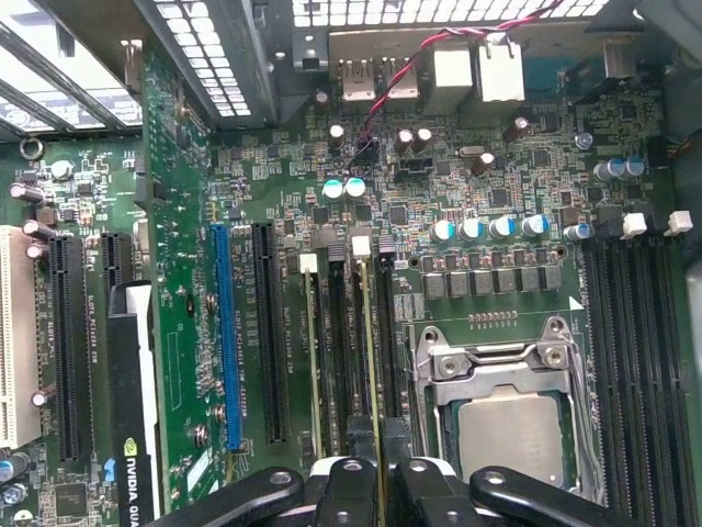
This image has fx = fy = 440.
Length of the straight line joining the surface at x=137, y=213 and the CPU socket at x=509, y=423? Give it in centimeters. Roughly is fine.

Approximately 18cm

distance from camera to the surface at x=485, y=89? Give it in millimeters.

Approximately 165mm

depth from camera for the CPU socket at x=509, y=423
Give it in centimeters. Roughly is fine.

Approximately 18cm

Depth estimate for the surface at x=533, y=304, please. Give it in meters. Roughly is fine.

Approximately 0.19m

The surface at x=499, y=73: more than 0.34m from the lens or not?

No

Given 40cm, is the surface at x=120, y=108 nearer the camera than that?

Yes

